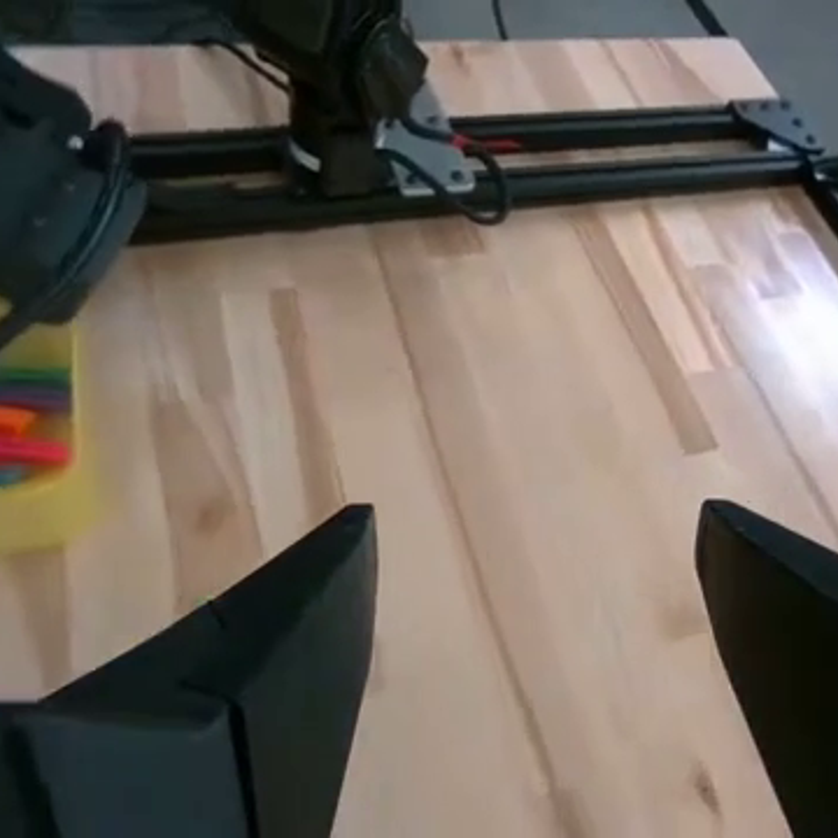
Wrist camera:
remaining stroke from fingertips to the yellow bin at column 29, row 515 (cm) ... 18.6
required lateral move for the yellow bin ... left
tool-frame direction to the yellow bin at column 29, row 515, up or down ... down
